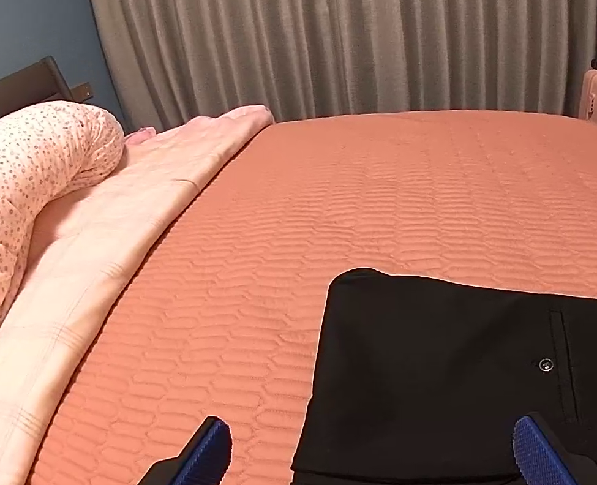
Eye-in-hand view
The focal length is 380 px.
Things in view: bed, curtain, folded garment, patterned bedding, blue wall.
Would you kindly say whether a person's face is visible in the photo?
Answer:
No, it isn't.
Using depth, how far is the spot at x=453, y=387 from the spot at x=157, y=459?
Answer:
It's about 0.308 meters.
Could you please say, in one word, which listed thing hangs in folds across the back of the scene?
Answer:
Curtain
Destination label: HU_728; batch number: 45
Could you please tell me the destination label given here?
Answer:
HU_728
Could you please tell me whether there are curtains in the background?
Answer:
Yes, there are.
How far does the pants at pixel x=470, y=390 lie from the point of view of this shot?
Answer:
Maybe 0.306 meters.
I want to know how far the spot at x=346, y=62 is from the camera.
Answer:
That's 1.483 meters.
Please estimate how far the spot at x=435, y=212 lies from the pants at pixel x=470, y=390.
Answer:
About 0.349 meters apart.
